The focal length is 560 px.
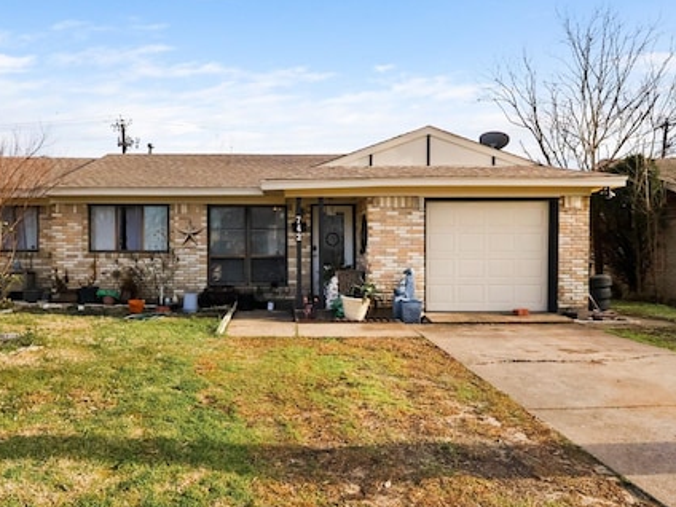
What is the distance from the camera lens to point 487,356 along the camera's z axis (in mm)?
7868

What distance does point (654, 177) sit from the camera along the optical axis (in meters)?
15.6

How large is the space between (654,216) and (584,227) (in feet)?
17.7

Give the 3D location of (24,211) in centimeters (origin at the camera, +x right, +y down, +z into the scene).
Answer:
(-708, -96, 1181)

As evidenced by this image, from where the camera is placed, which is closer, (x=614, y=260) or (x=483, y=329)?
(x=483, y=329)

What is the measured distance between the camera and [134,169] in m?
13.5

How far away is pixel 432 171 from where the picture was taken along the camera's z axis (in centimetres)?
1127

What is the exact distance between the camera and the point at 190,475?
11.8ft

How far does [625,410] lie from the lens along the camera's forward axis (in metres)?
5.58

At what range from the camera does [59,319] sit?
997 centimetres

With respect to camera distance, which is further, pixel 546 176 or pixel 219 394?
pixel 546 176

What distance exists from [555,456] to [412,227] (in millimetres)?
7190

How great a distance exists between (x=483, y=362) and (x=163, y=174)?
29.5 feet

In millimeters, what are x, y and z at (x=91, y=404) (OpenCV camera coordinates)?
(-2301, 1408, 4980)

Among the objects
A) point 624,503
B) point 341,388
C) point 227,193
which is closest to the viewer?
point 624,503

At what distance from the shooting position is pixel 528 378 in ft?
22.0

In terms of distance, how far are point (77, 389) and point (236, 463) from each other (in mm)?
2477

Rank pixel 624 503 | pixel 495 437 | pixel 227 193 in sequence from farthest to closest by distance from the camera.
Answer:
1. pixel 227 193
2. pixel 495 437
3. pixel 624 503

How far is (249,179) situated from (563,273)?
7005 mm

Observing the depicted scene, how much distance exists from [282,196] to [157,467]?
9388mm

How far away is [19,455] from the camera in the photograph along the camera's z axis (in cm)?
374

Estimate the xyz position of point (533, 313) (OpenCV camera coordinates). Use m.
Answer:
(3.88, 1.20, 11.76)

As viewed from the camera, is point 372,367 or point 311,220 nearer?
point 372,367
